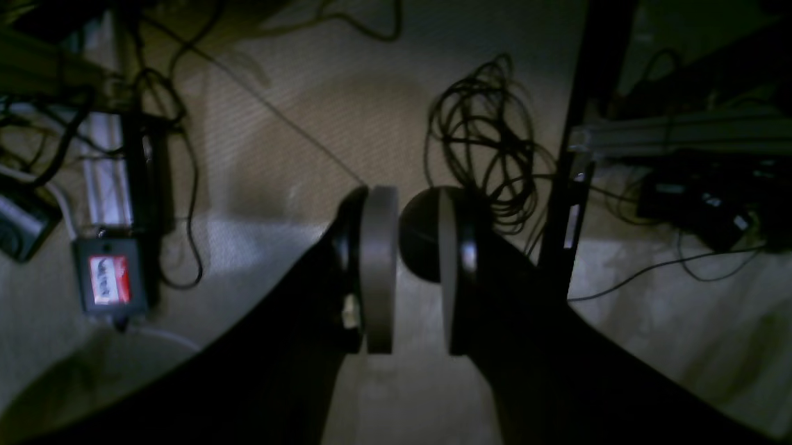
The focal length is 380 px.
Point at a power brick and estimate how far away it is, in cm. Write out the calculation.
Pixel: (110, 278)
Edges: (112, 237), (117, 316)
Size in the image = √((117 − 112)² + (316 − 237)²) = 79 px
True size ≈ 13.1 cm
Depth = focal length × true size / size in the image = 380 × 13.1 / 79 = 63.0 cm
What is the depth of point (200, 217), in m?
0.709
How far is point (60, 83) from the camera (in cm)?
45.2
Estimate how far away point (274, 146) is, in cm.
71.7
